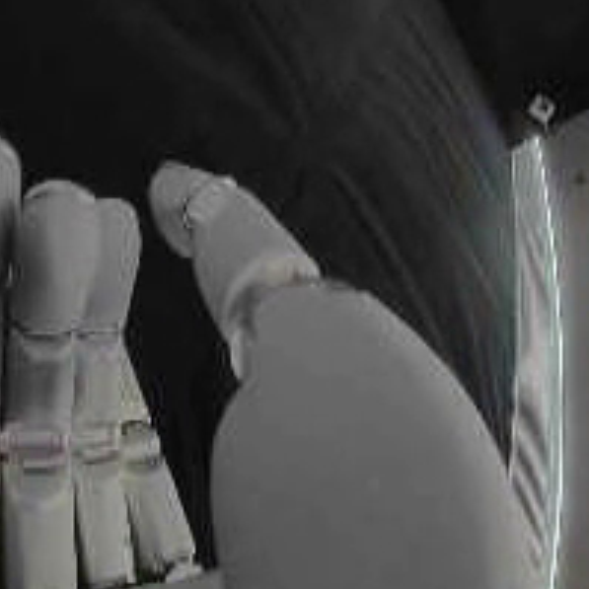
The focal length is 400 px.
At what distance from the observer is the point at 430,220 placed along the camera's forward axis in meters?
1.432

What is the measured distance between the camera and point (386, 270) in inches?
44.01

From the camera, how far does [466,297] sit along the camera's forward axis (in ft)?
5.205

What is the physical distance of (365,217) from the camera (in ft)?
3.553

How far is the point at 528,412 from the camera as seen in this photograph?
189.3cm

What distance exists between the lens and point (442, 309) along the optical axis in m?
1.382

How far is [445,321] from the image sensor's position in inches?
54.52
